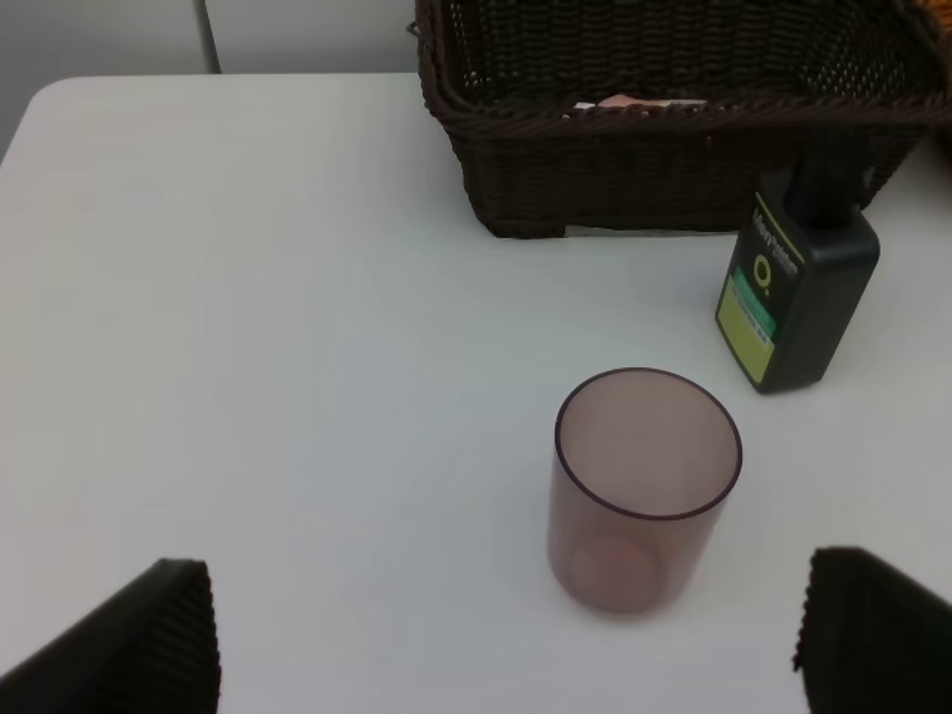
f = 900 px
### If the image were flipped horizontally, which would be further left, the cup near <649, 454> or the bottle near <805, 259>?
the bottle

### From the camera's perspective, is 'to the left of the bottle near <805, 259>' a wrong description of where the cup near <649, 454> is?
no

